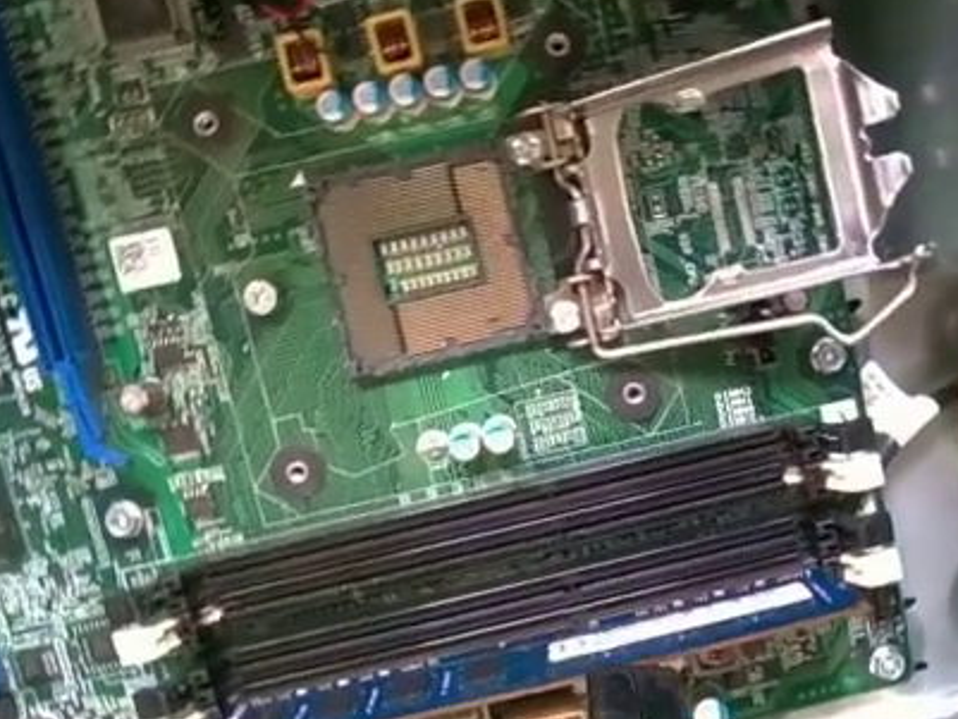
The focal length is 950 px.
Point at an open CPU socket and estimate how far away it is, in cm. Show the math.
Position in the image: (428, 256)
Edge pixels: (406, 163), (447, 360)
Apparent size = sqrt((447 - 406)**2 + (360 - 163)**2) = 201 px
Real size ~ 4.1 cm
Distance = focal length * real size / apparent size = 950 * 4.1 / 201 = 19.4 cm
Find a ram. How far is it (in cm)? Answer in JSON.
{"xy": [490, 670], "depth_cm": 18.8}
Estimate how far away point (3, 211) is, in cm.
18.4
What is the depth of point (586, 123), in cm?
19.2
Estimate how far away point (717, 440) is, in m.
0.20
